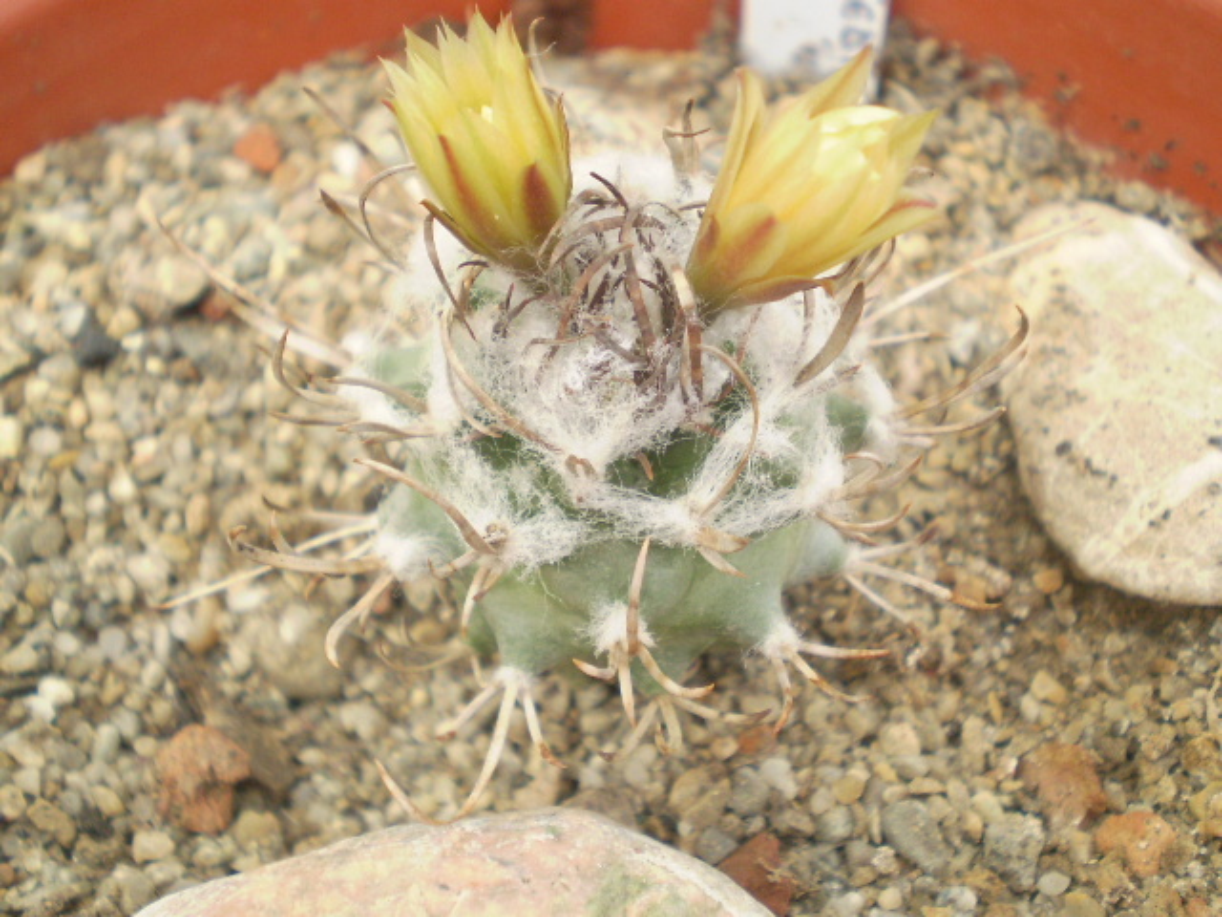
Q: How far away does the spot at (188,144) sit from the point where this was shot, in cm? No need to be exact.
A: Approximately 21 centimetres.
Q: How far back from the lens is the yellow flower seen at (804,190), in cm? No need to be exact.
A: Estimated at 11 centimetres.
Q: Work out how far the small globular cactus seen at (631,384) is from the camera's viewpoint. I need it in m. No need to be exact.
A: 0.13 metres.
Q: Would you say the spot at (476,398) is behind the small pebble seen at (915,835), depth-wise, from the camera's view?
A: no
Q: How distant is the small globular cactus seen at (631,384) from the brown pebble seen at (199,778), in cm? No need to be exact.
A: The distance is about 6 centimetres.
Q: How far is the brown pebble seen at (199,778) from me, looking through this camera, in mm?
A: Close to 161 millimetres.
